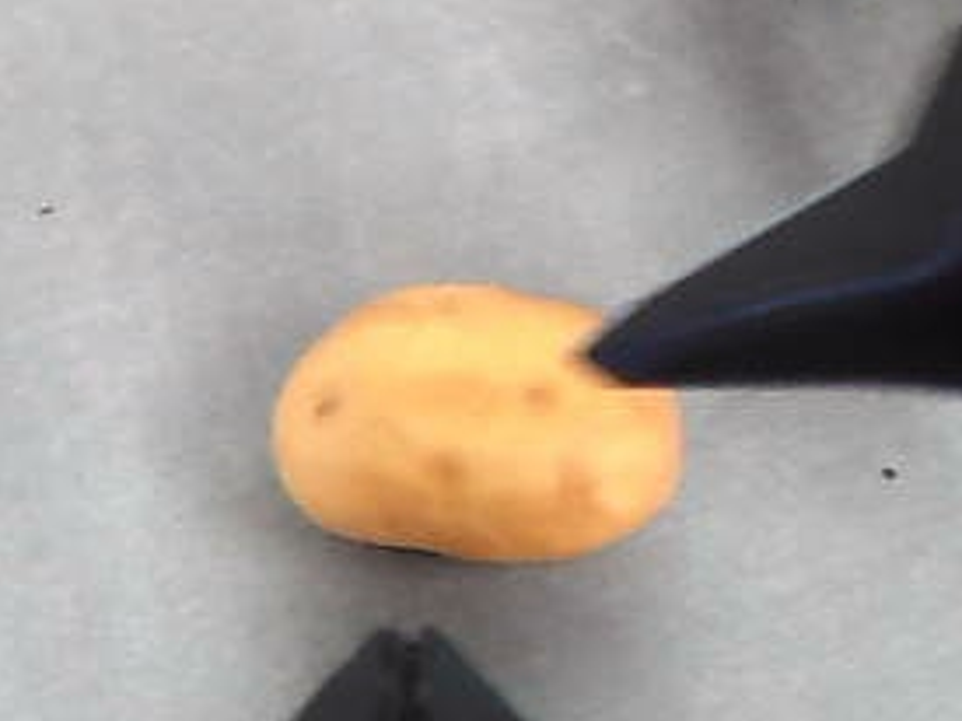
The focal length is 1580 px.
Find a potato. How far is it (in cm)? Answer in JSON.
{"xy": [442, 421], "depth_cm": 32.0}
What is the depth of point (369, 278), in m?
0.420
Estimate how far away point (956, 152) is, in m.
0.204
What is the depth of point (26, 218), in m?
0.440
